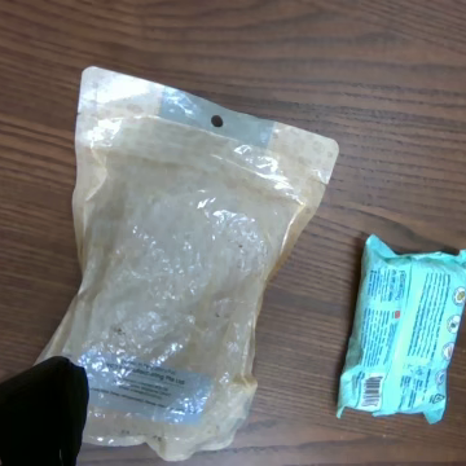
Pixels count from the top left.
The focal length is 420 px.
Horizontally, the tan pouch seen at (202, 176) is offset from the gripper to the left.
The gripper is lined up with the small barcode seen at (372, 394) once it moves 6.4 centimetres right and 15.3 centimetres down.
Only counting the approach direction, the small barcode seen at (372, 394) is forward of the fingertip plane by 14.0 centimetres.
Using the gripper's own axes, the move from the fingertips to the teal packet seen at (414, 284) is 8.9 centimetres right, 7.8 centimetres down and 16.2 centimetres forward.
